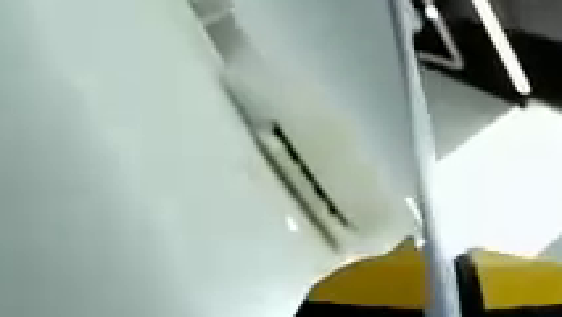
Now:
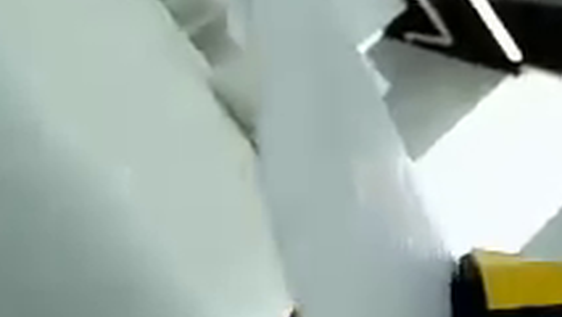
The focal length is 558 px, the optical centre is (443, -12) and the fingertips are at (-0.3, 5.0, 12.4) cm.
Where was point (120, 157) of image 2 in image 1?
[136, 144]
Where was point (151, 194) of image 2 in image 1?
[162, 185]
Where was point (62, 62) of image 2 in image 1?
[89, 42]
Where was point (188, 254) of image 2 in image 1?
[192, 251]
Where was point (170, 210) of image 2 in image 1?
[178, 203]
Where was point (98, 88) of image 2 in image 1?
[121, 73]
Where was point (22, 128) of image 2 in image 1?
[49, 107]
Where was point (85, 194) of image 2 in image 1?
[101, 180]
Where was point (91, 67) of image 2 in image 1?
[116, 51]
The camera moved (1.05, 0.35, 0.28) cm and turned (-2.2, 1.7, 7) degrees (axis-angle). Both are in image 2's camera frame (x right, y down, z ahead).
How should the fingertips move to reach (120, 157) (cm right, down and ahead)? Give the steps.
In image 1: (136, 144)
Lens distortion: too large to triangulate
Estimated depth ≈ 22.9 cm
Right of the camera ≈ -15.7 cm
Down from the camera ≈ 8.2 cm
From the fingertips = (right, down, depth) - fingertips = (-15.7, 8.2, 22.9) - (-0.3, 5.0, 12.4) = (-15.4, 3.2, 10.5) cm
Between the fingers? no
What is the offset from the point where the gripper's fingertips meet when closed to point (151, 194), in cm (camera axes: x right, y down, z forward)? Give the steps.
In image 1: (162, 185)
Lens distortion: too large to triangulate
Estimated depth ≈ 23.2 cm
Right of the camera ≈ -14.3 cm
Down from the camera ≈ 10.0 cm
From the fingertips = (right, down, depth) - fingertips = (-14.3, 10.0, 23.2) - (-0.3, 5.0, 12.4) = (-14.0, 5.0, 10.8) cm
Between the fingers? no
